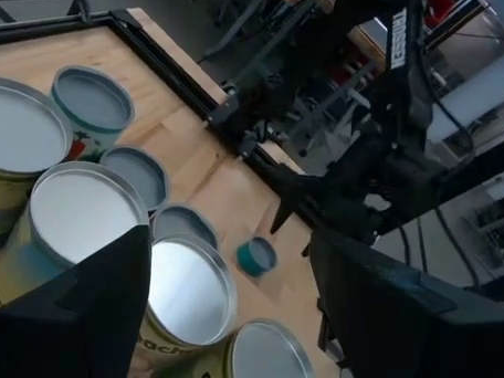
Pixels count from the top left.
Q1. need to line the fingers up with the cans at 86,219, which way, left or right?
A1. left

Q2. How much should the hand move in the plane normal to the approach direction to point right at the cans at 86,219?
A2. left 6.9 cm, down 2.3 cm

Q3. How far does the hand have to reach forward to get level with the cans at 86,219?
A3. 6.5 cm

